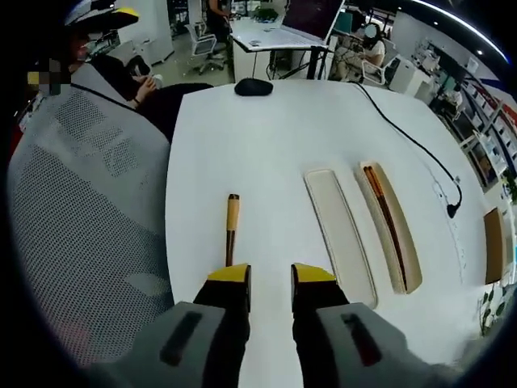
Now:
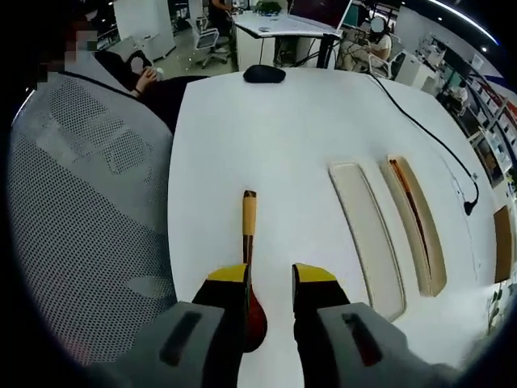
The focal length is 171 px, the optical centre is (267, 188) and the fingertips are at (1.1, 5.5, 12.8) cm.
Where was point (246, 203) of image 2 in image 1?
[231, 205]
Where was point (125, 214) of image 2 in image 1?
[123, 214]
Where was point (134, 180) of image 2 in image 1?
[134, 184]
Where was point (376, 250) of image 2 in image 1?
[346, 250]
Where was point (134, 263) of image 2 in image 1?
[132, 261]
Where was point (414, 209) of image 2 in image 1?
[385, 212]
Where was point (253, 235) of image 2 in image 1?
[234, 235]
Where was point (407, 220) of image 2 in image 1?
[379, 222]
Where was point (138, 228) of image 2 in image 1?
[135, 227]
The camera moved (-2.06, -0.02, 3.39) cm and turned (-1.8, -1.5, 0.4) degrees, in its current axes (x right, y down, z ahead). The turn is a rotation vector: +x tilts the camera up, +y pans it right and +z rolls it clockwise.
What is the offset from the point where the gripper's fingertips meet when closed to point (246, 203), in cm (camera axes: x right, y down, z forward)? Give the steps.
Match in image 1: (231, 205)
Lens distortion: too large to triangulate
Depth ≈ 19.5 cm
Right of the camera = (x - centre x) · depth / focal length = (246 - 267) · 19.5 / 171 = -2.4 cm
Down from the camera = (y - centre y) · depth / focal length = (203 - 188) · 19.5 / 171 = 1.7 cm
Offset = (right, down, depth) - fingertips = (-2.4, 1.7, 19.5) - (1.1, 5.5, 12.8) = (-3.5, -3.8, 6.7) cm
Between the fingers? no
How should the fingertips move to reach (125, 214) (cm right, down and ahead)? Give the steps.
Match in image 1: (123, 214)
Lens distortion: too large to triangulate
Depth ≈ 15.3 cm
Right of the camera ≈ -17.3 cm
Down from the camera ≈ 3.2 cm
Offset = (right, down, depth) - fingertips = (-17.3, 3.2, 15.3) - (1.1, 5.5, 12.8) = (-18.4, -2.3, 2.5) cm
Between the fingers? no
